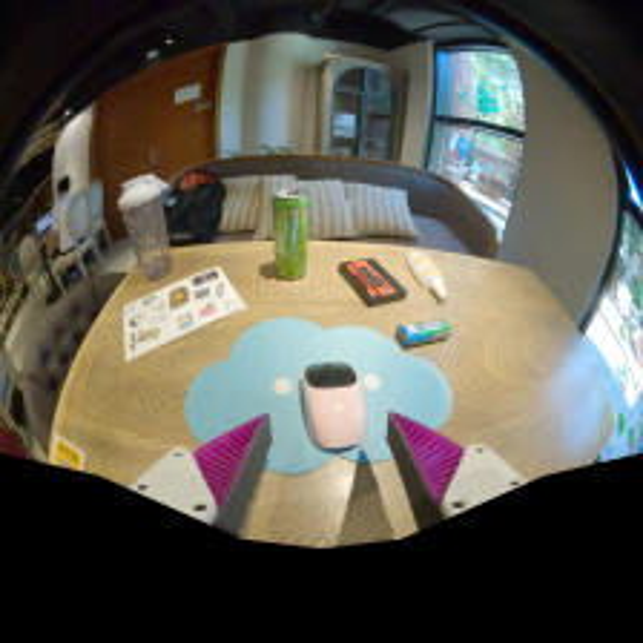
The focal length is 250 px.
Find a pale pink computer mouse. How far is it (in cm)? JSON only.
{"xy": [334, 397], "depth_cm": 24.2}
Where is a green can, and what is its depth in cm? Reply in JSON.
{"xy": [288, 208], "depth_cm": 35.3}
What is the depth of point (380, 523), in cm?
17.2
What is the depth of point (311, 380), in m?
0.26
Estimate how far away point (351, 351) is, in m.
0.33
